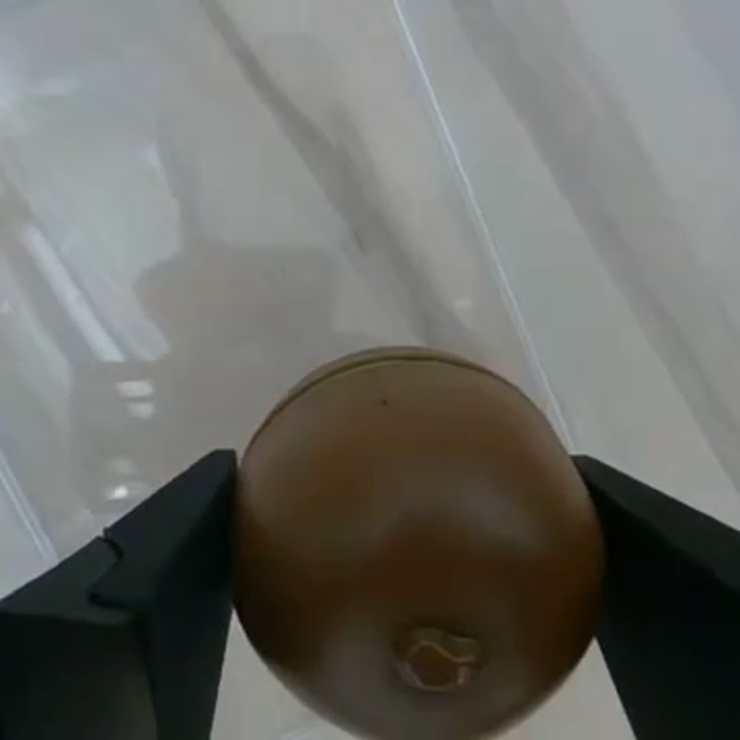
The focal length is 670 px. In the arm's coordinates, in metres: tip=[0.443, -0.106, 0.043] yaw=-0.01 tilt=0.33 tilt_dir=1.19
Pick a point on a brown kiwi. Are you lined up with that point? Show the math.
Brown kiwi: pixel (416, 535)
Spot straight below the gripper: (420, 493)
Offset right in the image: about -0.008 m
Offset up in the image: about 0.002 m
Image right, in the arm's axes = (cos(yaw), sin(yaw)) = (cos(-0.01), sin(-0.01)) = (1.000, -0.010)
Image up, in the arm's axes = (-sin(yaw), cos(yaw)) = (0.010, 1.000)
Move = offset right * image right + offset up * image up = -0.008 * (1.000, -0.010) + 0.002 * (0.010, 1.000) = (-0.008, 0.002) m
Goal = tip + move = (0.443, -0.106) + (-0.008, 0.002) = (0.435, -0.104) m
Distance to move = sqrt((-0.008)^2 + 0.002^2) = 0.008 m
Lined up (within 0.02 m)? 0.008 < 0.02, so yes
